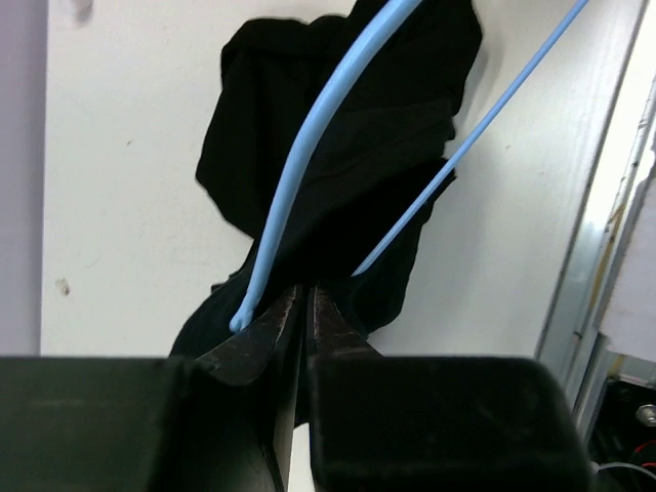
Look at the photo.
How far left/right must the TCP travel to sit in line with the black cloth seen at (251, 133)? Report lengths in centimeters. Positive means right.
-6.5
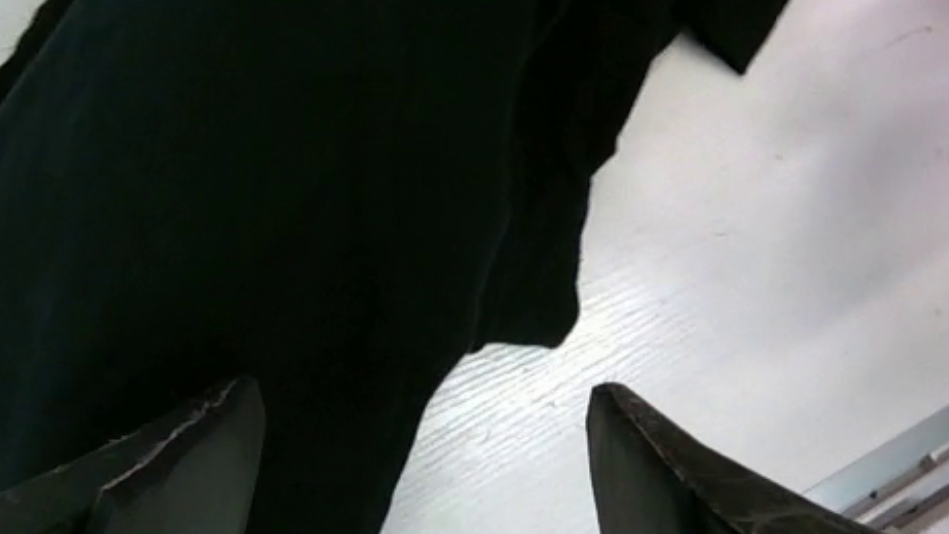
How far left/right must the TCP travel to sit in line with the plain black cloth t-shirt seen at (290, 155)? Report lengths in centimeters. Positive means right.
-2.1
